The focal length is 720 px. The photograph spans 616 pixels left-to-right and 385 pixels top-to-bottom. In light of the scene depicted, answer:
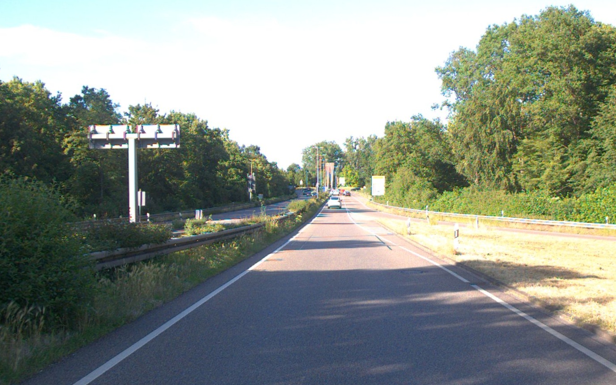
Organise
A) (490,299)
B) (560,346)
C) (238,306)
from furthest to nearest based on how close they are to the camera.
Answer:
(490,299)
(238,306)
(560,346)

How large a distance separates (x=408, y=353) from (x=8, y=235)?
4478 millimetres

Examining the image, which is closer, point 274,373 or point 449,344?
point 274,373

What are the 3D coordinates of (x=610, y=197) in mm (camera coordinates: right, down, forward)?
(21667, 340, 50272)

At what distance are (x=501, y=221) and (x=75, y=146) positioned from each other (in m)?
46.6

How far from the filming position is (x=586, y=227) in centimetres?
4988

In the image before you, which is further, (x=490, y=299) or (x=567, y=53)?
(x=567, y=53)

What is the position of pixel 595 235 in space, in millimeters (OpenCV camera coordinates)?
(19633, 2783, 47979)

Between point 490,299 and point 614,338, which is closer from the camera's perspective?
point 614,338

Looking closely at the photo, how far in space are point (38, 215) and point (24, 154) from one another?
61.1 metres

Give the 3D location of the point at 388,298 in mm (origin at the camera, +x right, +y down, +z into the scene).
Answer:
(1383, 1751, 12376)

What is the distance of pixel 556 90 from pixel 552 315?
6473 centimetres

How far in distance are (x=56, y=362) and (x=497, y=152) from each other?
68.5m

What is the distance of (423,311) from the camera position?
10796 millimetres

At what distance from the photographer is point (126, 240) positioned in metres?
13.0

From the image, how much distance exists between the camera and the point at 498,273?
16.1 m

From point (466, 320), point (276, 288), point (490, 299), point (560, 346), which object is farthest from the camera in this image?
point (276, 288)

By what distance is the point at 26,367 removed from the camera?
22.8ft

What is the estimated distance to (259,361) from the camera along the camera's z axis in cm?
738

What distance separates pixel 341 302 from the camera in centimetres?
1179

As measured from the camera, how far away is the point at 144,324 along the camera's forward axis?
9666 mm

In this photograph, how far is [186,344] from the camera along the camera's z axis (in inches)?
325

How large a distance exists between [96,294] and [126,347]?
1397 millimetres
